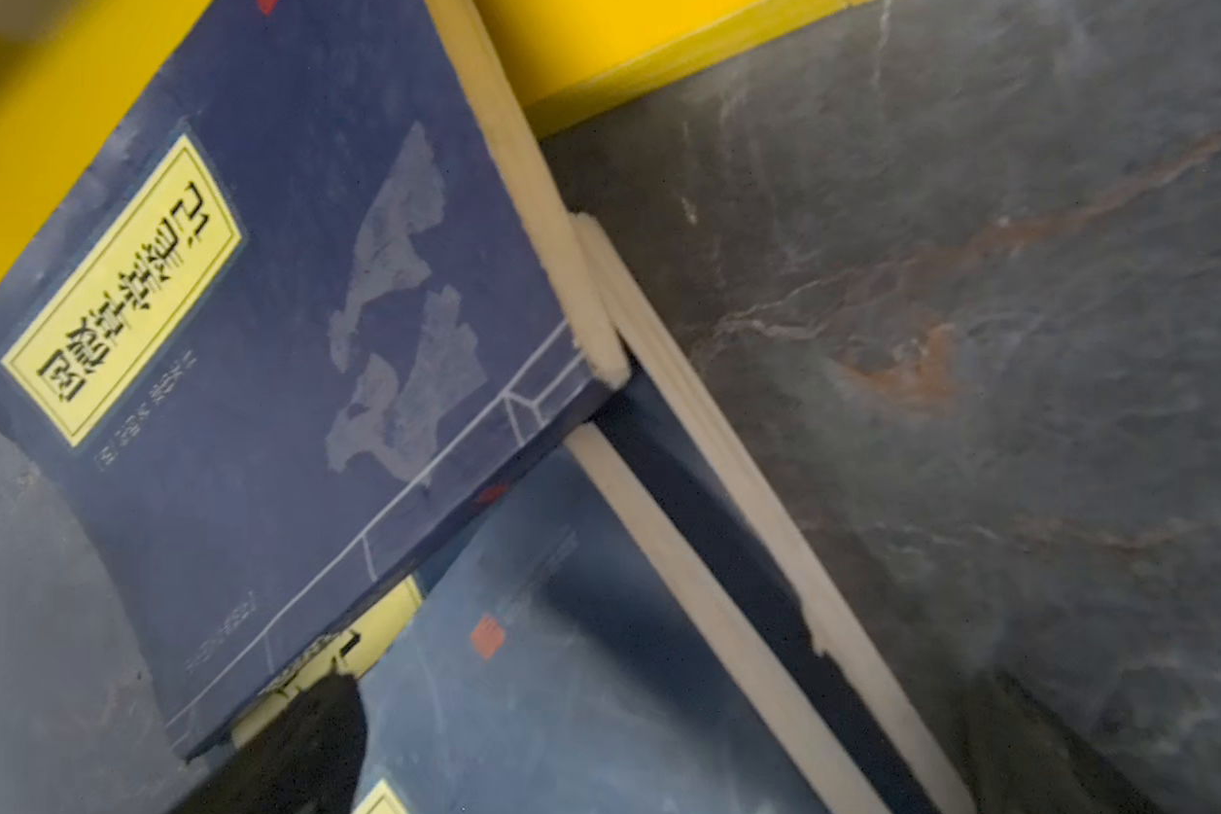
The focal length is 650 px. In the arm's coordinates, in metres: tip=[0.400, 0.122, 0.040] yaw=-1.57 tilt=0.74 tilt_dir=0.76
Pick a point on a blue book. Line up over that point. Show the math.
Blue book: pixel (291, 337)
Going straight down, the gripper lands at: (654, 711)
Offset right in the picture ≈ -0.094 m
Offset up in the picture ≈ 0.052 m
Picture right, in the arm's axes = (cos(yaw), sin(yaw)) = (cos(-1.57), sin(-1.57)) = (0.001, -1.000)
Picture up, in the arm's axes = (-sin(yaw), cos(yaw)) = (1.000, 0.001)
Move = offset right · picture right + offset up · picture up = -0.094 · (0.001, -1.000) + 0.052 · (1.000, 0.001) = (0.052, 0.094) m
Goal = tip + move = (0.400, 0.122) + (0.052, 0.094) = (0.452, 0.216) m
Length of the move = √(0.052² + 0.094²) = 0.107 m
Lined up already (within 0.02 m)? 0.107 ≥ 0.02, so no
